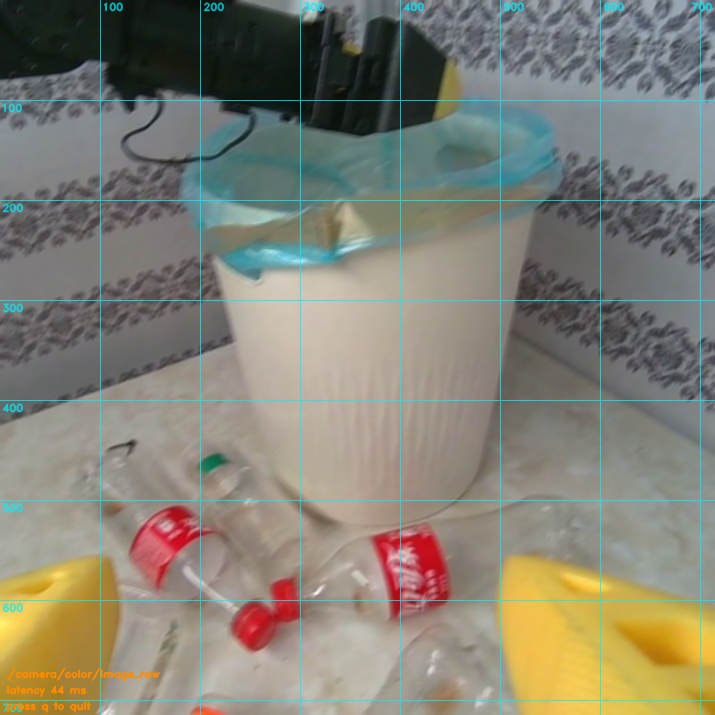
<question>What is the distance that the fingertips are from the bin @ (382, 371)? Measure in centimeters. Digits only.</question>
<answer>30.8</answer>
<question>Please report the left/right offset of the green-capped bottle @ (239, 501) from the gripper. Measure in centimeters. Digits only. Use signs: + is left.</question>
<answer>+5.6</answer>
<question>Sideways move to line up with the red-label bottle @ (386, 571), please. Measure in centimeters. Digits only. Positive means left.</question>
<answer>-5.8</answer>
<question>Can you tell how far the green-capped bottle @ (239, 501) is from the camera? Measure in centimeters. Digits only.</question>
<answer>50.3</answer>
